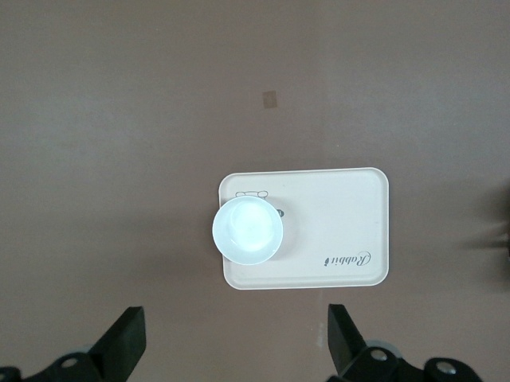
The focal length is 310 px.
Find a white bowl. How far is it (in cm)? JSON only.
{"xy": [247, 224], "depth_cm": 55.6}
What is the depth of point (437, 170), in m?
0.55
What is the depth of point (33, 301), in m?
0.61
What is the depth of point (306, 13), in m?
0.53
